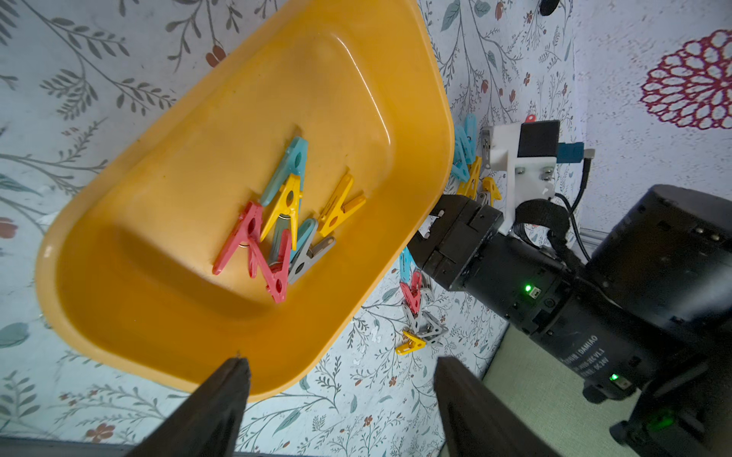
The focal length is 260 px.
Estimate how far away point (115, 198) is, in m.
0.139
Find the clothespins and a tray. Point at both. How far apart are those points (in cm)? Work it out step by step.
Clothespins: pixel (276, 229), depth ~ 20.0 cm
Tray: pixel (158, 258), depth ~ 16.5 cm
Difference in the image plane ~ 6.8 cm
Depth difference = 20.0 - 16.5 = 3.5 cm
Total distance = sqrt(difference in the image plane**2 + depth difference**2) = sqrt(6.8**2 + 3.5**2) = 7.6 cm
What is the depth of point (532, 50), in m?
0.365
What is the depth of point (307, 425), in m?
0.300
